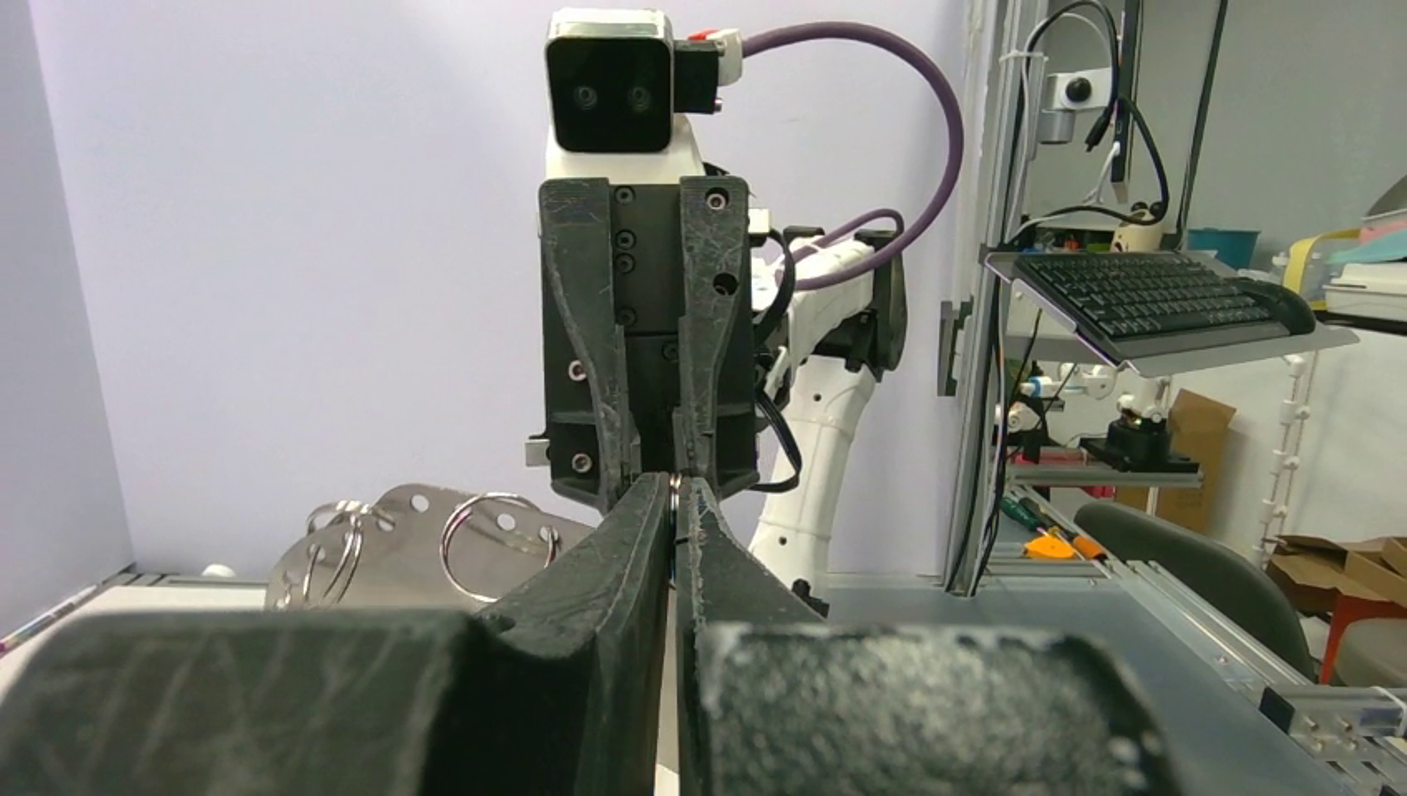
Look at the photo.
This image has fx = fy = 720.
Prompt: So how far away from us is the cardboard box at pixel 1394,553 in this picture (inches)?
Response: 73.2

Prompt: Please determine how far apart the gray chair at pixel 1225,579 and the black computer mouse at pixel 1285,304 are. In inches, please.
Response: 16.7

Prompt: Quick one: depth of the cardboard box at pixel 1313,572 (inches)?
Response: 76.4

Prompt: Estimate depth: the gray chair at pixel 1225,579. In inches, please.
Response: 38.1

